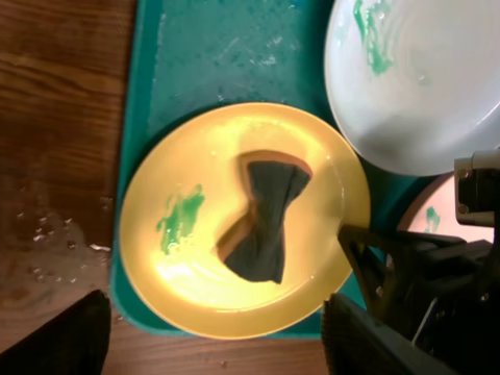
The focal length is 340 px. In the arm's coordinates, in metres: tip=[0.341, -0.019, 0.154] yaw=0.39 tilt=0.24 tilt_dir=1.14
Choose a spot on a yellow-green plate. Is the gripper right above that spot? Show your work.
Yellow-green plate: pixel (185, 201)
Where the gripper would land: (178, 173)
Gap right in the picture ≈ 0.005 m
Gap up in the picture ≈ -0.022 m
Picture right, in the arm's axes = (cos(yaw), sin(yaw)) = (cos(0.39), sin(0.39)) = (0.925, 0.380)
Picture up, in the arm's axes = (-sin(yaw), cos(yaw)) = (-0.380, 0.925)
Move = gap right × picture right + gap up × picture up = 0.005 × (0.925, 0.380) + (-0.022) × (-0.380, 0.925) = (0.013, -0.018) m
New position = tip + move = (0.341, -0.019) + (0.013, -0.018) = (0.354, -0.037) m
Distance to move = √(0.013² + (-0.018)²) = 0.022 m
Lined up (within 0.02 m)? 0.022 ≥ 0.02, so no
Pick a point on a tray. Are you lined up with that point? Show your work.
Tray: pixel (224, 52)
Where the gripper would land: (178, 173)
Gap right in the picture ≈ 0.033 m
Gap up in the picture ≈ 0.082 m
Picture right, in the arm's axes = (cos(yaw), sin(yaw)) = (cos(0.39), sin(0.39)) = (0.925, 0.380)
Picture up, in the arm's axes = (-sin(yaw), cos(yaw)) = (-0.380, 0.925)
Move = gap right × picture right + gap up × picture up = 0.033 × (0.925, 0.380) + 0.082 × (-0.380, 0.925) = (-0.001, 0.088) m
New position = tip + move = (0.341, -0.019) + (-0.001, 0.088) = (0.340, 0.069) m
Distance to move = √((-0.001)² + 0.088²) = 0.088 m
Lined up (within 0.02 m)? 0.088 ≥ 0.02, so no
